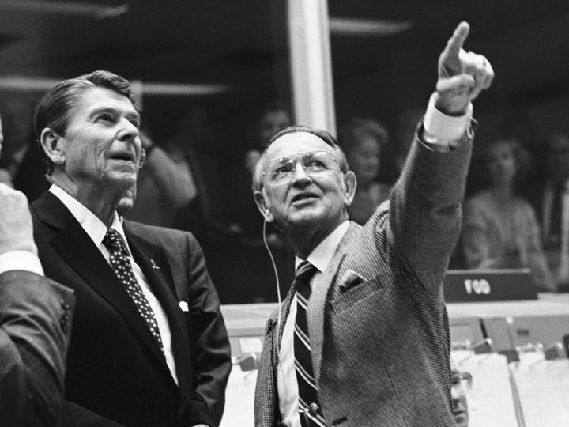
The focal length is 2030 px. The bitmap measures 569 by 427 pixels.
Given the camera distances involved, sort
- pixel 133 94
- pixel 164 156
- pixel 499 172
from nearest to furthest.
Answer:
pixel 133 94 < pixel 164 156 < pixel 499 172

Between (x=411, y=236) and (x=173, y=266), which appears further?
(x=173, y=266)

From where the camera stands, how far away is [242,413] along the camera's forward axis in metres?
5.95

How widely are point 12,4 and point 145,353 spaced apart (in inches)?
166

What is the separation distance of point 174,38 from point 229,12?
1.41 feet

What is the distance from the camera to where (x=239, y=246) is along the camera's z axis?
856 cm

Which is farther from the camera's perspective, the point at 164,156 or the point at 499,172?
the point at 499,172

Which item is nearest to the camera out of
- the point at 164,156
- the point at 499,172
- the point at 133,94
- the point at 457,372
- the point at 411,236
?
the point at 411,236

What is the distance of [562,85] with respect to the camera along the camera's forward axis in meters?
11.9

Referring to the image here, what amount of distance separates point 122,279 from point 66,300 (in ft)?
4.36

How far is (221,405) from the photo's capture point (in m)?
4.60

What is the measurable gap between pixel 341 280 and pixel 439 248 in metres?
0.39

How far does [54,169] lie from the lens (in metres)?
4.64

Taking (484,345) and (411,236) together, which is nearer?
(411,236)

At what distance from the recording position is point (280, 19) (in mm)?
8729

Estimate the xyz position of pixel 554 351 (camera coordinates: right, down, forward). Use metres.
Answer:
(0.96, 0.49, 7.23)

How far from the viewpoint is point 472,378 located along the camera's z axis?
6.69m

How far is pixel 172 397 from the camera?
169 inches

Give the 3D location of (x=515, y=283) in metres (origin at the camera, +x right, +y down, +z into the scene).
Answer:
(0.94, 0.29, 8.29)

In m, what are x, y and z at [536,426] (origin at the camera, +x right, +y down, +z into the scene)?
(0.85, 0.72, 6.85)

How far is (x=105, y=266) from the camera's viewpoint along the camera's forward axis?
4319 millimetres

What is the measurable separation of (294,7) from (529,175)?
9.55 feet

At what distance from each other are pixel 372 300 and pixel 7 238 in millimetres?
1236
